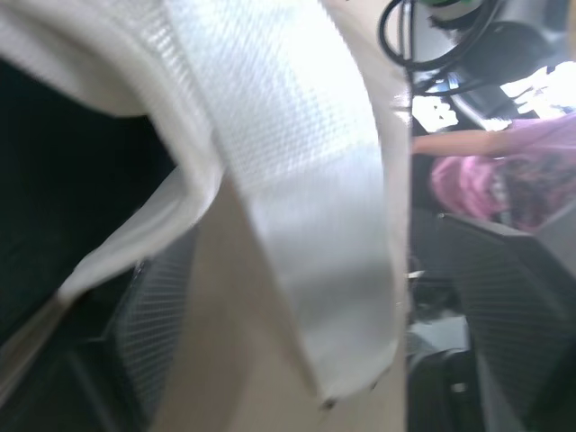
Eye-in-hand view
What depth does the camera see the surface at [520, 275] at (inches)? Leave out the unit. 2.6
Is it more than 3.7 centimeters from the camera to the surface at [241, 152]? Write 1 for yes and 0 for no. 1
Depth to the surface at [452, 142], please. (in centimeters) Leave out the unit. 96.7
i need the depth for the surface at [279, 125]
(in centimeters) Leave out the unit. 6.9
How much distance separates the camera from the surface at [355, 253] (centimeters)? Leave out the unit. 9.3
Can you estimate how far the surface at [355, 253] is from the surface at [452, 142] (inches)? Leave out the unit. 39.2
